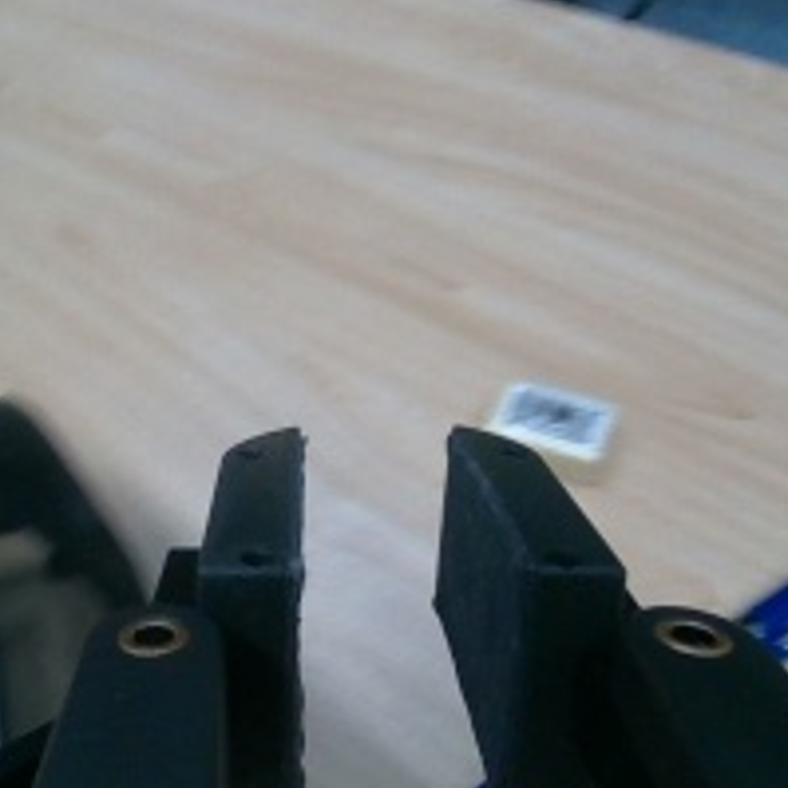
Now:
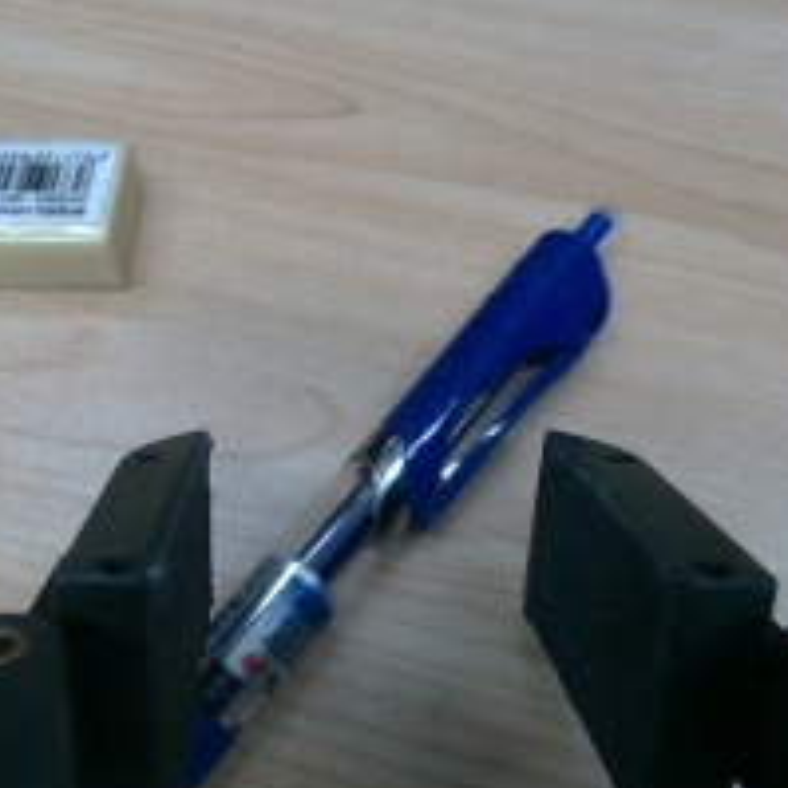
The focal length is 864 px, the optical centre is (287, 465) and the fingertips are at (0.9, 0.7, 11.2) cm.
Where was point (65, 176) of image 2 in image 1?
[579, 417]
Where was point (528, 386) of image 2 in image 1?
out of view
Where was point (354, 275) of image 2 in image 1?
[735, 519]
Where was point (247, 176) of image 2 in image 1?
[675, 440]
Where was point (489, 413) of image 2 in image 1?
out of view
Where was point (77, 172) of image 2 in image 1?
[587, 417]
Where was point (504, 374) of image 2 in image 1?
out of view
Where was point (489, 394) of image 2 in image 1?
out of view
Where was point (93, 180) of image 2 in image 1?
[595, 424]
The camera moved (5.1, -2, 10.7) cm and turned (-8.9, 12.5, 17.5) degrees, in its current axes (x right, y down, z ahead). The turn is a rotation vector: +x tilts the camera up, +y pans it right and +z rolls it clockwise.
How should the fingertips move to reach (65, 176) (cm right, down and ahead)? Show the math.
Same point in image 1: (579, 417)
Lens distortion: small
Without the rotation = (579, 417) rotated by (8.9, -12.5, -17.5) degrees = (341, 230)
Shift in x = 341 − 65 = 276 px
Pixels from centre = 341 − 287 = 54 px
Depth = (focal length × move right − pixels from centre × move ahead) / shift = (864 × 5.1 − 54 × 10.7) / 276 = (4406.4 − 577.8) / 276 = 3828.6 / 276 = 13.9 cm
Right of the camera = (x − centre x) × depth / focal length = (65 − 287) × 13.9 / 864 = -3.6 cm
Down from the camera = (y − centre y) × depth / focal length = (176 − 465) × 13.9 / 864 = -4.6 cm
Offset = (right, down, depth) − fingertips = (-3.6, -4.6, 13.9) − (0.9, 0.7, 11.2) = (-4.5, -5.3, 2.7) cm
Between the fingers? no
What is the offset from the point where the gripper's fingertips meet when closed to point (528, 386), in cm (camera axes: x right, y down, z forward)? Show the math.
Same point in image 1: out of view, so can't triangulate
Depth ≈ 12.1 cm
Right of the camera = (x − centre x) × depth / focal length = (528 − 287) × 12.1 / 864 = 3.4 cm
Down from the camera = (y − centre y) × depth / focal length = (386 − 465) × 12.1 / 864 = -1.1 cm
Offset = (right, down, depth) − fingertips = (3.4, -1.1, 12.1) − (0.9, 0.7, 11.2) = (2.5, -1.8, 0.9) cm
Between the fingers? maybe
